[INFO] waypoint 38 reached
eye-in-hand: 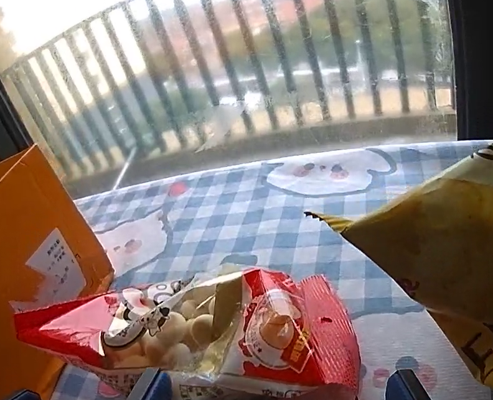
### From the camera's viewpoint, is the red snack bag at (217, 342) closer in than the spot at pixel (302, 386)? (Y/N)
N

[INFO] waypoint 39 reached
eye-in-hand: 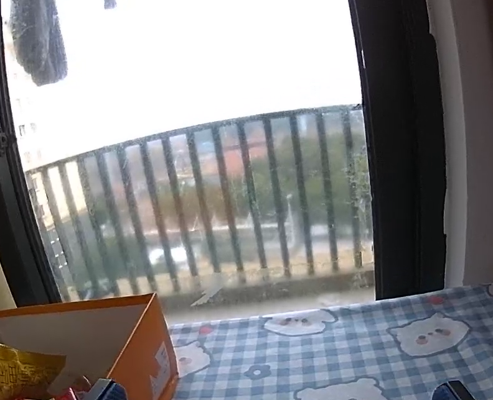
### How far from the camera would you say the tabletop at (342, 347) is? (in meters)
0.419

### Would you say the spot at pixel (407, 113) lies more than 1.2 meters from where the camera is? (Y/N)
N

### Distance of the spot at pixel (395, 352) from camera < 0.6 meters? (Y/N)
Y

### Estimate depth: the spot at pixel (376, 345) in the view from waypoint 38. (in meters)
0.159

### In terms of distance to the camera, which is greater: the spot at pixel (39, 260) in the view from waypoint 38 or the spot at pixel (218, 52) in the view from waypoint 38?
spot at pixel (218, 52) in the view from waypoint 38

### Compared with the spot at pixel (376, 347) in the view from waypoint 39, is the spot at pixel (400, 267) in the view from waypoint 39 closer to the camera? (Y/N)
N

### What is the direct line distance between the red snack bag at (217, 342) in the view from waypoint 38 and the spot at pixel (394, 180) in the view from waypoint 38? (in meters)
0.182

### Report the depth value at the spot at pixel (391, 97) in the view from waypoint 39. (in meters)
0.595

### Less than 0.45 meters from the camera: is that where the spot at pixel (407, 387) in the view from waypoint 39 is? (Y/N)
Y

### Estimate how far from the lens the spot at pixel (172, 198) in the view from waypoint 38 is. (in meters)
0.331

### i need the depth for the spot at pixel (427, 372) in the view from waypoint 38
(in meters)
0.139

